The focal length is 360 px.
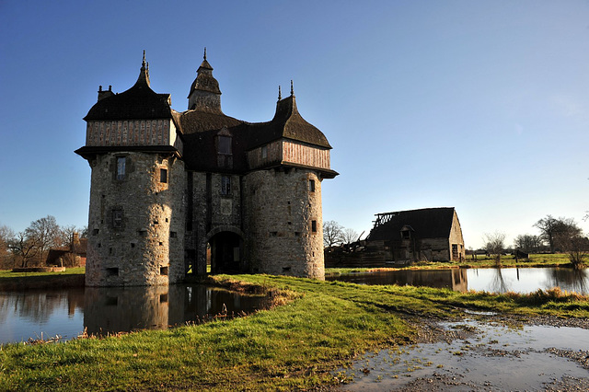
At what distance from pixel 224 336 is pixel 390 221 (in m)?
49.5

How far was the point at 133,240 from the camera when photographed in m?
21.9

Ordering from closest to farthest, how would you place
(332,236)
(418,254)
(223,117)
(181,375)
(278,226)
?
(181,375)
(278,226)
(223,117)
(418,254)
(332,236)

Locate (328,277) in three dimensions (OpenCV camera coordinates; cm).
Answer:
(278, 673, 2986)

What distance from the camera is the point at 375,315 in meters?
10.5

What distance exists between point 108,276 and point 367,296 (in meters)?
15.9

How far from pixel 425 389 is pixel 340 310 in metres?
5.73

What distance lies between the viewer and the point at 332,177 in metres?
30.1

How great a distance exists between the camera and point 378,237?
174 ft

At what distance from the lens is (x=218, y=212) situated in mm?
27516

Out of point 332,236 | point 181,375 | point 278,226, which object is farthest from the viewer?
point 332,236

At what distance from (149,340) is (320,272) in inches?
793

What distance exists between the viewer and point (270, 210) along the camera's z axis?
88.3 ft

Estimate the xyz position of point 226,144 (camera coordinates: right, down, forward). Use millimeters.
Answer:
(-5453, -4192, 29109)

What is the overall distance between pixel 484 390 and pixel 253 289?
42.1ft

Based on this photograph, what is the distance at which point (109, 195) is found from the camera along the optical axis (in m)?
22.4

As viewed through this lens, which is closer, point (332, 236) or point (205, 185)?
point (205, 185)

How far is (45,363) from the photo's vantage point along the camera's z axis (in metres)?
6.53

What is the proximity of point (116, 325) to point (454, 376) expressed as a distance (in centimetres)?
920

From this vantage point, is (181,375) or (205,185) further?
(205,185)

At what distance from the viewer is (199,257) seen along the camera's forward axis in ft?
85.7

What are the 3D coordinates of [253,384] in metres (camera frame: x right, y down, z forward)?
(-0.65, 2.97, 5.71)
